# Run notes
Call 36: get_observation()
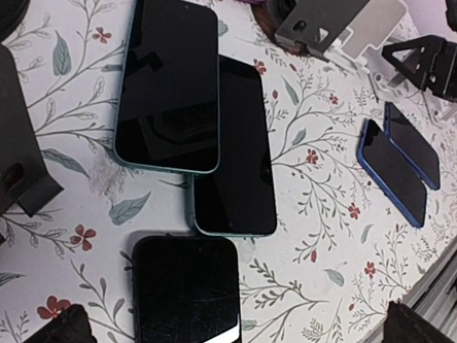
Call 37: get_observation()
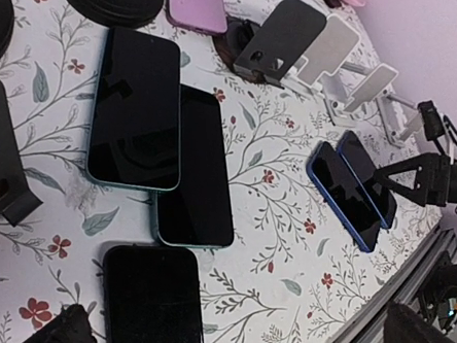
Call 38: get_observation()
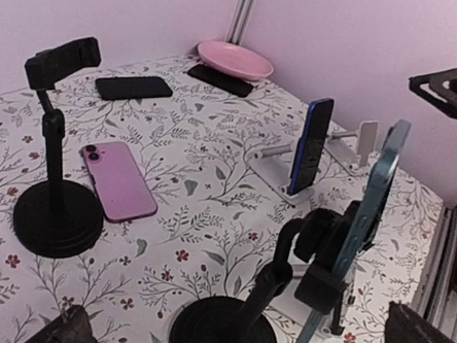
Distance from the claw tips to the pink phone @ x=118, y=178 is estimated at 15.6 inches.
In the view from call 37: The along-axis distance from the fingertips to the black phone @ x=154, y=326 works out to 3.1 inches.
